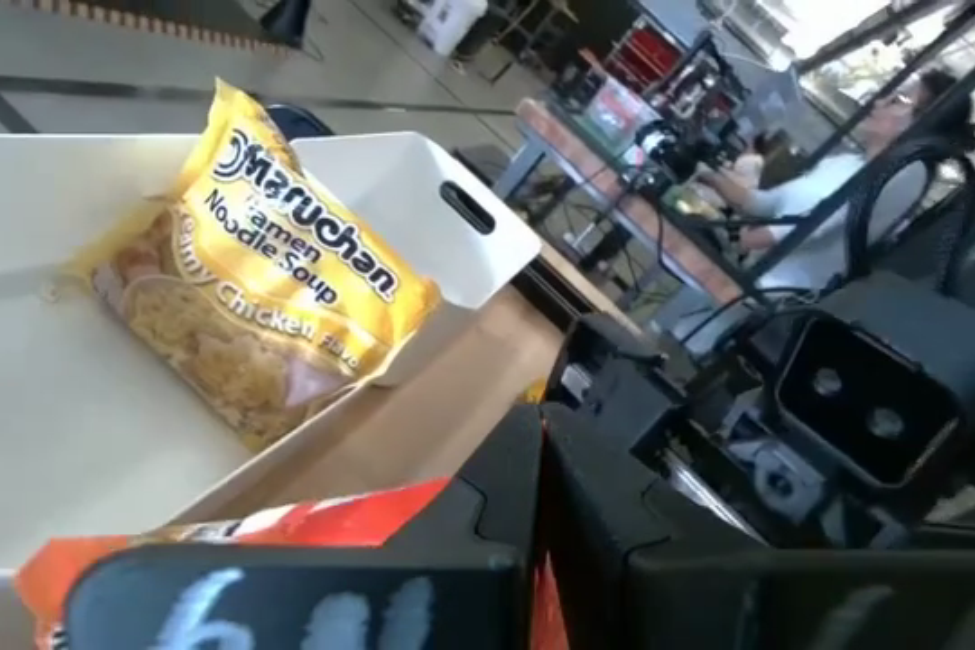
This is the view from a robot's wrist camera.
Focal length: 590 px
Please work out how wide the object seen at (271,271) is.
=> 109 mm
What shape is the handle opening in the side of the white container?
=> A long, rounded slot
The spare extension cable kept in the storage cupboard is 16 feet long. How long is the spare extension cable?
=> The spare extension cable is 16 feet long.
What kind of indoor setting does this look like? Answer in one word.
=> Workshop
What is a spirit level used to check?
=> Whether a surface is level or plumb
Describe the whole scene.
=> A packet of noodle soup rests in a white open container, with dark gripper jaws and a red and white wrapper in the foreground. To the right is black robotic equipment. In the background, a person is at a workbench crowded with equipment and cables.
